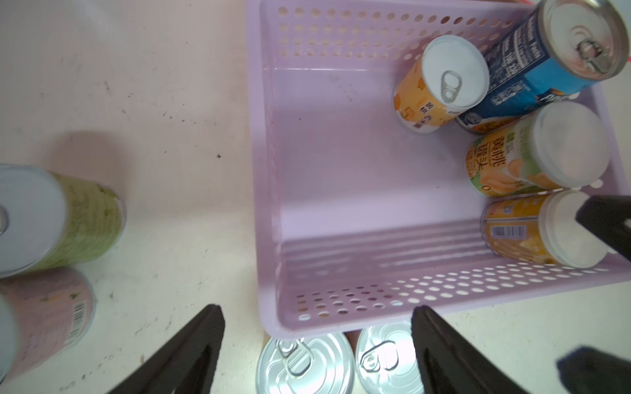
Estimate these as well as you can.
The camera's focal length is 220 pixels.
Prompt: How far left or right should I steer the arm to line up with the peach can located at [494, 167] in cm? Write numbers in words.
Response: Right: nineteen centimetres

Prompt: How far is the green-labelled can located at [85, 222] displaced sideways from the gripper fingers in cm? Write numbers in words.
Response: Left: eighteen centimetres

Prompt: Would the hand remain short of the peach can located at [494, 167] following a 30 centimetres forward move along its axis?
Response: No

